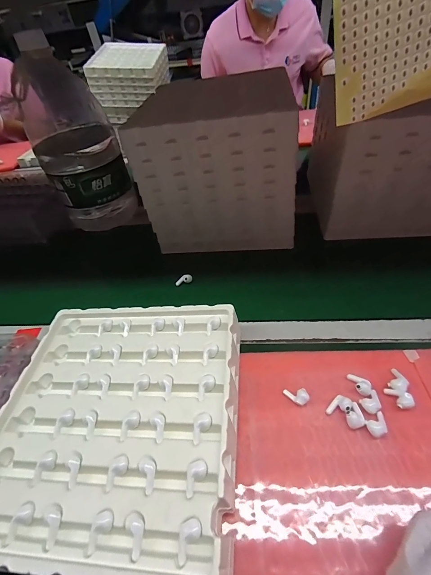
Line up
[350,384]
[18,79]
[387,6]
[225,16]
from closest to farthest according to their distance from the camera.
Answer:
[387,6], [350,384], [18,79], [225,16]

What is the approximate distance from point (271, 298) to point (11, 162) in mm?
1155

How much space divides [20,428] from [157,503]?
200 mm

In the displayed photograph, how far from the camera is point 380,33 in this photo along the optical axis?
7.89 inches

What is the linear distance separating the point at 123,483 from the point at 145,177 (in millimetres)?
440

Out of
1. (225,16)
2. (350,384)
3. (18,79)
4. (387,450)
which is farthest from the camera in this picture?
(225,16)

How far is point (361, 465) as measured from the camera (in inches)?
11.82

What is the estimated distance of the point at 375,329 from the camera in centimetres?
41.9

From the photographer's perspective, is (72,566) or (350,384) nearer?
(72,566)

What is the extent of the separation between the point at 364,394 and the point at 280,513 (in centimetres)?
16.2

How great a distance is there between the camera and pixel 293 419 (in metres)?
0.341

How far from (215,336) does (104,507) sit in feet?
0.689

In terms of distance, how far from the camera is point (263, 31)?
1.030 m

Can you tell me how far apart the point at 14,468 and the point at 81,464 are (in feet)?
0.267

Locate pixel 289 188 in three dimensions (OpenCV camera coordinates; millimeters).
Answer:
(125, -167, 482)

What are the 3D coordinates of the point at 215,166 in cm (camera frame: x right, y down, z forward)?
(0.0, -19.9, 47.0)

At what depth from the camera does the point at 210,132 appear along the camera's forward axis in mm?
435

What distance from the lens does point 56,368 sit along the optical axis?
387mm

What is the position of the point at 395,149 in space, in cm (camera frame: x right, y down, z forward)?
(27.4, -21.0, 43.5)

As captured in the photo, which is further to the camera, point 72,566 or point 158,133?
point 158,133

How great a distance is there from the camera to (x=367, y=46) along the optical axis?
0.205 metres

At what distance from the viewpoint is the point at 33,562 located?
241mm

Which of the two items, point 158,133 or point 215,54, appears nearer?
point 158,133
